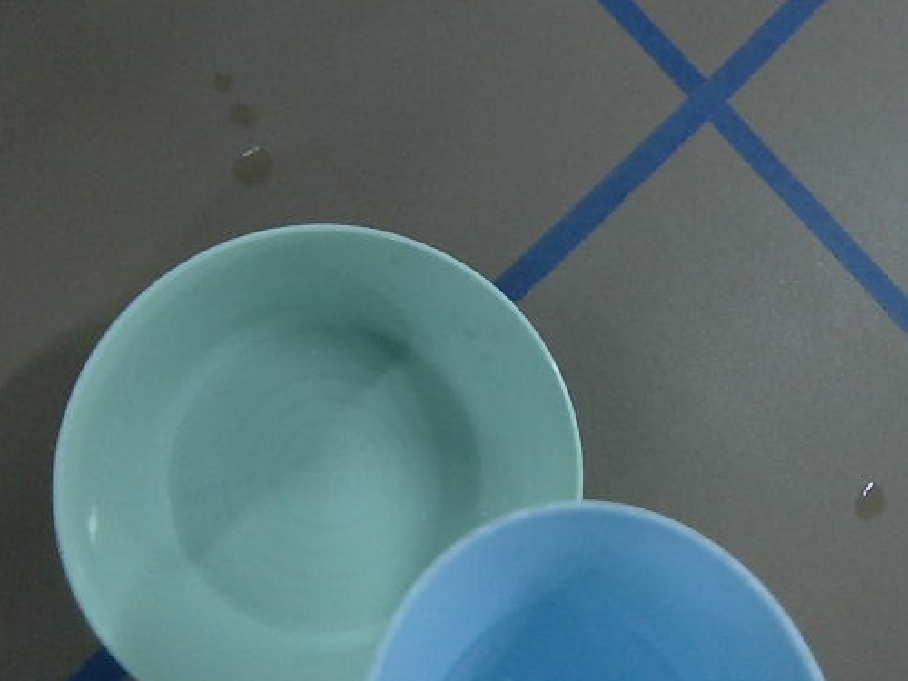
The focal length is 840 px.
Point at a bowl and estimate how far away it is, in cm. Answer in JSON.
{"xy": [322, 400], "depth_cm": 23.8}
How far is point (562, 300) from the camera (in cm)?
26.4
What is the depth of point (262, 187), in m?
0.247
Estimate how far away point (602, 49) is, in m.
0.279
